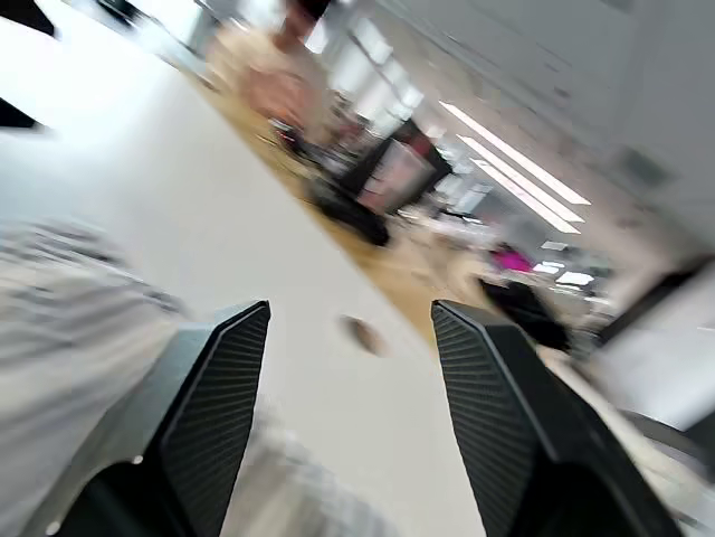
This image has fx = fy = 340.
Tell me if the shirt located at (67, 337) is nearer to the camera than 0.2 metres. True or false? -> True
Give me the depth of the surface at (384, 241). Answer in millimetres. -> 665 millimetres
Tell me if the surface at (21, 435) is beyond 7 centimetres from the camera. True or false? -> True
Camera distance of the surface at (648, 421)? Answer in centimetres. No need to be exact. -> 46 centimetres
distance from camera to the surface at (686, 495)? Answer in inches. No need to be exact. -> 15 inches
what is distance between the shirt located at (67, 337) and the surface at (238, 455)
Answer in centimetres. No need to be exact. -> 12 centimetres
